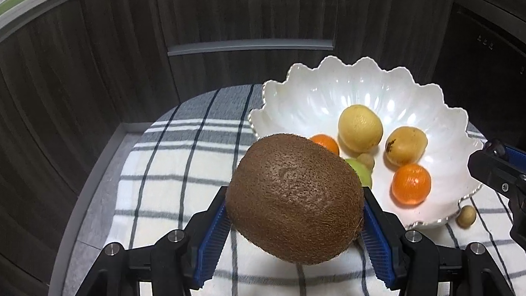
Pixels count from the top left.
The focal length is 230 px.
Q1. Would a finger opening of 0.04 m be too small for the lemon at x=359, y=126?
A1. Yes

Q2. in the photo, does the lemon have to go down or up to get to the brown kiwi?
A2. Down

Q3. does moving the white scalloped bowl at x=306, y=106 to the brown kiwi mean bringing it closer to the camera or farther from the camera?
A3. Closer

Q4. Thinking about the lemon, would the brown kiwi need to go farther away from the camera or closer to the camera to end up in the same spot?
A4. Farther

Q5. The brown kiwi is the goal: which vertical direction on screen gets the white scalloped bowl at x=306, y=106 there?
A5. Down

